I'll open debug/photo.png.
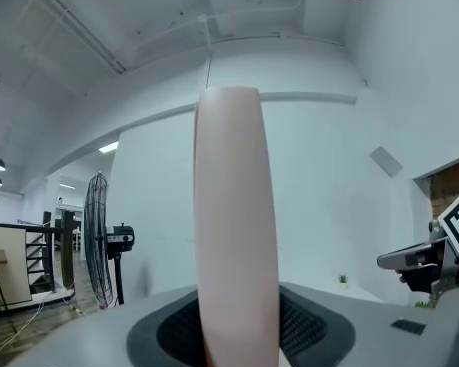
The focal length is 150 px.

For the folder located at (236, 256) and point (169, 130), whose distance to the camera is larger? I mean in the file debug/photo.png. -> point (169, 130)
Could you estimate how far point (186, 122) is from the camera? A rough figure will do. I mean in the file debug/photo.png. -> 4ft
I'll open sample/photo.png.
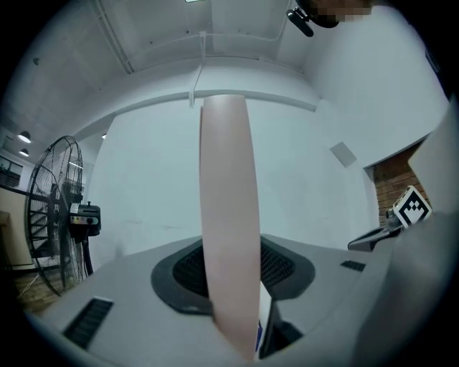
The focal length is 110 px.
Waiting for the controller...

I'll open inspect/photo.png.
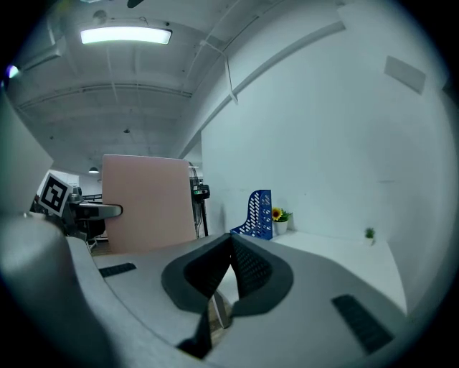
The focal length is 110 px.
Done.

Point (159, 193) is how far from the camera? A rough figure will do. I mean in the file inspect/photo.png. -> 1ft
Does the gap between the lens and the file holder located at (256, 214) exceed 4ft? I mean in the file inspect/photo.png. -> nope
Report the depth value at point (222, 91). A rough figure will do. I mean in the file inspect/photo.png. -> 4ft
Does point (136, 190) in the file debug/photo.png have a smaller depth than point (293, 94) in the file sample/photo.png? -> nope
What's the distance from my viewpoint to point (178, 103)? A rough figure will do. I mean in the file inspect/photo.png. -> 8ft
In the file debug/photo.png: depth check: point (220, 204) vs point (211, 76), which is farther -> point (211, 76)
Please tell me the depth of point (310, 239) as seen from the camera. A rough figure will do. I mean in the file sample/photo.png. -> 2ft
